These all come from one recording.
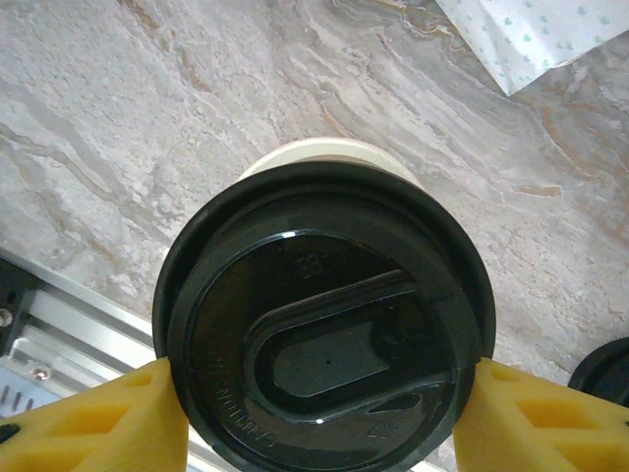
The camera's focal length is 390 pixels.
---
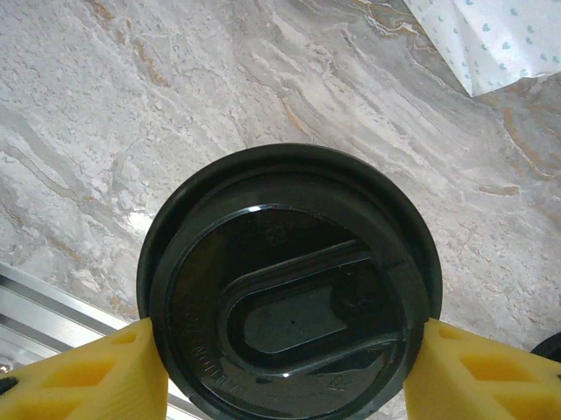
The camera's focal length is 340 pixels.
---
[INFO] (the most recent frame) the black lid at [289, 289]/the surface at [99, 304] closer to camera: the black lid at [289, 289]
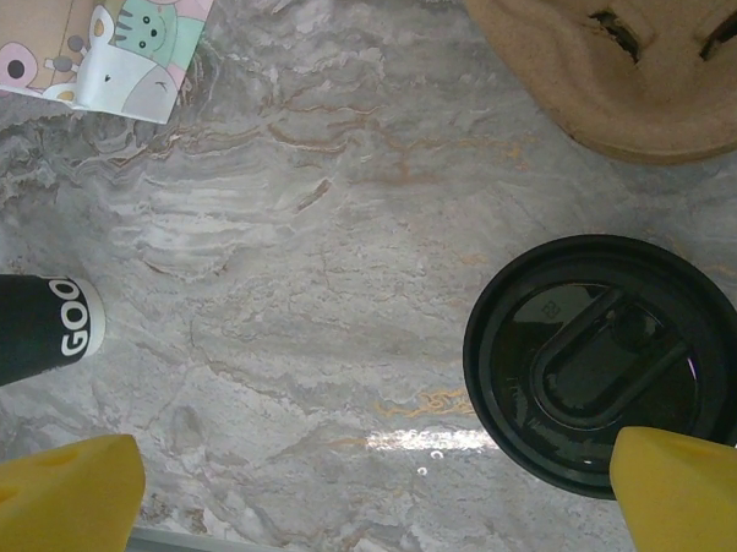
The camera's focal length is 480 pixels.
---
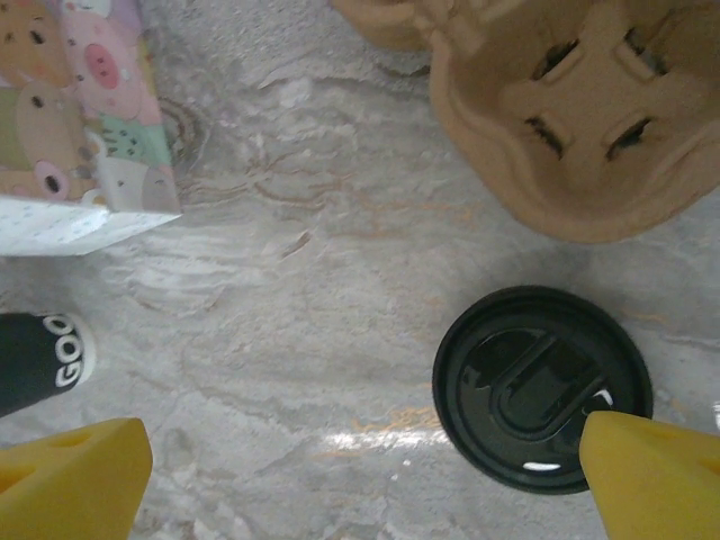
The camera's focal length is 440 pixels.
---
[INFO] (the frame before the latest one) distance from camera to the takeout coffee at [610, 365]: 14.5cm
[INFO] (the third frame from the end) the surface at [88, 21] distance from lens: 21.6cm
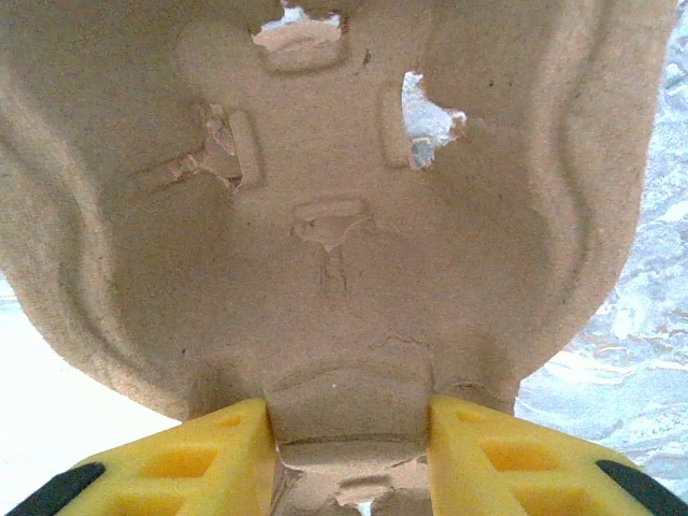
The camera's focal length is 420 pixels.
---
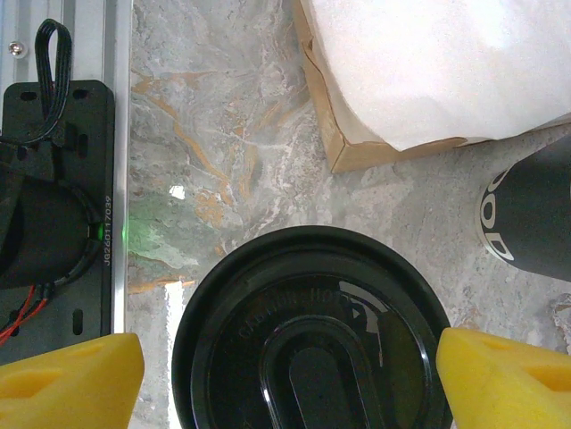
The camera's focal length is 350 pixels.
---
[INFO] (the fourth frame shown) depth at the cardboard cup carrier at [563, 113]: 18.5cm
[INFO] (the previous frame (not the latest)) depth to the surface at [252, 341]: 9.0cm
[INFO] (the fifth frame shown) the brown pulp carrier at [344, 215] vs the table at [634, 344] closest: the brown pulp carrier
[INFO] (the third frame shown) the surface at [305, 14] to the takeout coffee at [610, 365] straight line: 21.9cm
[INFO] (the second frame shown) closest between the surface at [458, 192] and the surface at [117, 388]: the surface at [117, 388]
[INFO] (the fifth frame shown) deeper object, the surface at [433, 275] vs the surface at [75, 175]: the surface at [433, 275]
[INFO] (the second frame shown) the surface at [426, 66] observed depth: 20.6cm
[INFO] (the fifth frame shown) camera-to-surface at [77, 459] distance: 28.2cm
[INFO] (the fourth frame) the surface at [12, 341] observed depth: 29.7cm
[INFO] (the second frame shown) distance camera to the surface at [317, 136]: 21.8cm
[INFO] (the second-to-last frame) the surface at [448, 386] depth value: 8.9cm
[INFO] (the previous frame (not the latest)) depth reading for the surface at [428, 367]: 8.6cm
